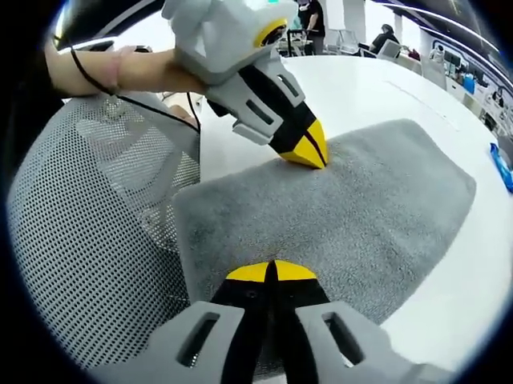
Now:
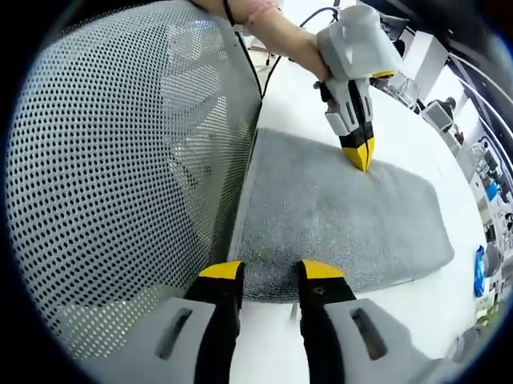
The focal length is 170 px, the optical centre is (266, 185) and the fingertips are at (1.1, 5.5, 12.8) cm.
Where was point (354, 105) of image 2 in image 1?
[264, 97]
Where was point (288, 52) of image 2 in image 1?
[160, 86]
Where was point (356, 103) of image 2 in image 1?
[266, 93]
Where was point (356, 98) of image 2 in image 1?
[264, 85]
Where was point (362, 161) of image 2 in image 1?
[310, 159]
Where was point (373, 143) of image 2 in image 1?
[320, 126]
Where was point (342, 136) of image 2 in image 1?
[269, 144]
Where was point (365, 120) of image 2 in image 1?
[291, 106]
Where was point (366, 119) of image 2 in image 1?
[294, 103]
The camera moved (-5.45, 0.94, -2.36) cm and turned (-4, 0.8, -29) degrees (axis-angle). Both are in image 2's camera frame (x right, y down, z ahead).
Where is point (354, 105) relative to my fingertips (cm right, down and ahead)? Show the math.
In image 1: (264, 97)
Lens distortion: too large to triangulate
Estimated depth ~ 17.4 cm
Right of the camera ~ 11.1 cm
Down from the camera ~ -10.1 cm
Offset = (right, down, depth) - fingertips = (11.1, -10.1, 17.4) - (1.1, 5.5, 12.8) = (10.0, -15.6, 4.6) cm
Between the fingers? no
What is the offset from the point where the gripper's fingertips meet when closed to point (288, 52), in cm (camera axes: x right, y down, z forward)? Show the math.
In image 1: (160, 86)
Lens distortion: too large to triangulate
Estimated depth ~ 13.5 cm
Right of the camera ~ 2.3 cm
Down from the camera ~ -14.0 cm
Offset = (right, down, depth) - fingertips = (2.3, -14.0, 13.5) - (1.1, 5.5, 12.8) = (1.2, -19.5, 0.7) cm
Between the fingers? no
